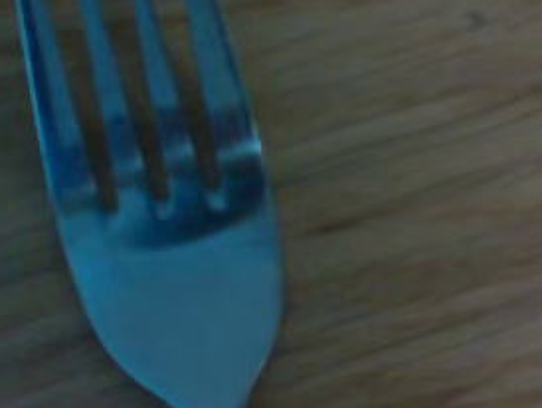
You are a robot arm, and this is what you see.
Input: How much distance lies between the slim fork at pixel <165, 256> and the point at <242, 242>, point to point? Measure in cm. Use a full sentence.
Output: Between the slim fork at pixel <165, 256> and the point at <242, 242>, the distance is 1.0 centimeters.
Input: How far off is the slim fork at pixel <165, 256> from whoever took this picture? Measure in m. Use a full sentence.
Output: From the viewpoint of this photo, the slim fork at pixel <165, 256> is 0.151 meters away.
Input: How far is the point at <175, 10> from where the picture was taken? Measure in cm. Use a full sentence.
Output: In camera coordinates, the point at <175, 10> has a depth of 15.9 centimeters.
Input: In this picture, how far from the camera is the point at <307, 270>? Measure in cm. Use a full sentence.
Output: The point at <307, 270> sits 15.6 centimeters from the camera.
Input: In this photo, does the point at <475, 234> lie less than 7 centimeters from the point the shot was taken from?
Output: No
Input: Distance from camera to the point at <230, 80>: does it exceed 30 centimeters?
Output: No
